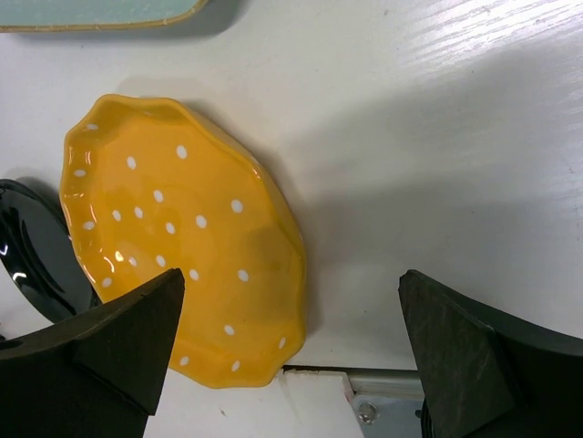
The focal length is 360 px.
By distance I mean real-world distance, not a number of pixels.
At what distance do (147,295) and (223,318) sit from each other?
13.0cm

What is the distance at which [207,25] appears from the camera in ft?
0.551

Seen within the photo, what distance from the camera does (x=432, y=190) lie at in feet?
0.490

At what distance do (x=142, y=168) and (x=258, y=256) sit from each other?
0.090 meters

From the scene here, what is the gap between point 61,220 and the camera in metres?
0.282

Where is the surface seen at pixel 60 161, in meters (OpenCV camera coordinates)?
(-0.180, -0.047, 0.268)

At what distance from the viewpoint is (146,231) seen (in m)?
0.238

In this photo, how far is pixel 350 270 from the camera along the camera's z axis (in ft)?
0.602

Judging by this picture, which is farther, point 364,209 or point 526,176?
point 364,209

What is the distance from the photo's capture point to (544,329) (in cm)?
8.2

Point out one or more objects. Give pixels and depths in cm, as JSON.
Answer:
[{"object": "scalloped yellow plate", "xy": [182, 237], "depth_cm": 22.3}]

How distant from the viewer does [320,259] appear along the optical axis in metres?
0.190

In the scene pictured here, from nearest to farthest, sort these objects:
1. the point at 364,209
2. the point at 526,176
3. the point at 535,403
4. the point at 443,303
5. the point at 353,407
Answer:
the point at 535,403 → the point at 443,303 → the point at 526,176 → the point at 364,209 → the point at 353,407

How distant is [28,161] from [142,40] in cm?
17.7

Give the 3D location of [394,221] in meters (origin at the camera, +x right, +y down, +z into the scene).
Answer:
(0.044, -0.001, 0.162)

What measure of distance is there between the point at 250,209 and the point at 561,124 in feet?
0.445

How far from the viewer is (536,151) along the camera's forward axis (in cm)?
12.7

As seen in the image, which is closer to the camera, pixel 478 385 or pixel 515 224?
pixel 478 385
